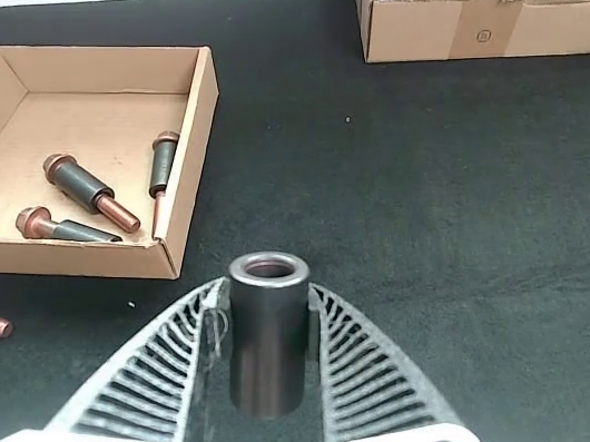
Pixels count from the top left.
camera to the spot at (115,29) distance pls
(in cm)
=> 41.7
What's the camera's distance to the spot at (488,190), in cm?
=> 31.2
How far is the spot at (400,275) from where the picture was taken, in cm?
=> 28.1
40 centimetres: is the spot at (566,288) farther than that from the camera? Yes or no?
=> no
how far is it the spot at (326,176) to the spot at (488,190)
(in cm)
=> 9.8
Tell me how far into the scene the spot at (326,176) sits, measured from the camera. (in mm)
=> 325
